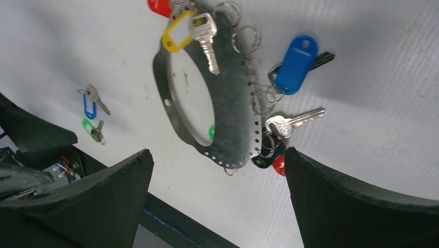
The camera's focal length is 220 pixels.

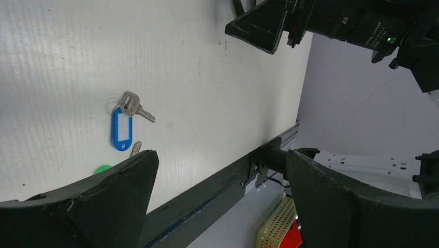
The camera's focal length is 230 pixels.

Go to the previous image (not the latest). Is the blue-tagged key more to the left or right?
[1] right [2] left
[1]
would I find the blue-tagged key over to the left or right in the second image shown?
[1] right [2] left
[2]
